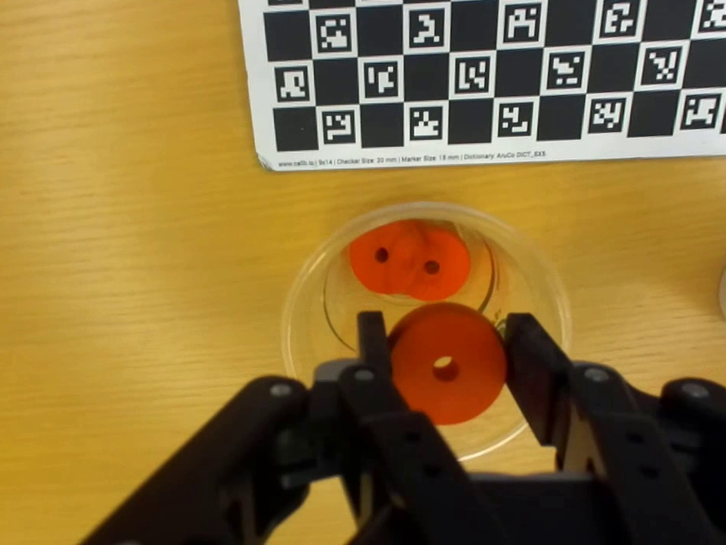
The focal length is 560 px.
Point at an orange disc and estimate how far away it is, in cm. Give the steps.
Position in the image: (447, 346)
Endpoints: (443, 303), (455, 423)
Size in pixels = √((455 − 443)² + (423 − 303)²) = 121 px
Actual size ≈ 3.7 cm
Depth = focal length × actual size ÷ size in pixels = 560 × 3.7 ÷ 121 = 17.1 cm
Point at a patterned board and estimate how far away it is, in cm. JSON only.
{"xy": [402, 77], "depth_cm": 25.1}
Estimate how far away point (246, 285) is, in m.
0.301
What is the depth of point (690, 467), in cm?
11.7
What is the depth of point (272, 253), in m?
0.294
